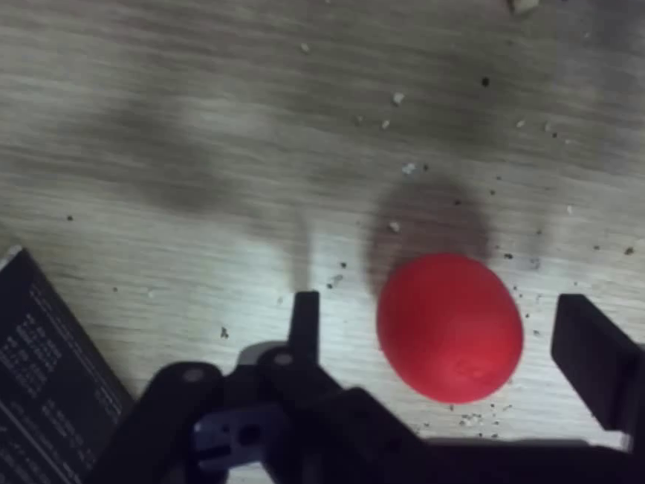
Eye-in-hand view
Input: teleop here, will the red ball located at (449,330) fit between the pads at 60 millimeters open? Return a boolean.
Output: True
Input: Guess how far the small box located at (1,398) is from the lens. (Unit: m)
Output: 0.129 meters
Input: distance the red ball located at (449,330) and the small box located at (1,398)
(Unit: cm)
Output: 11.2 centimeters
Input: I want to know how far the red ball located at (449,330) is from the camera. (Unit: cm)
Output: 14.7 centimeters
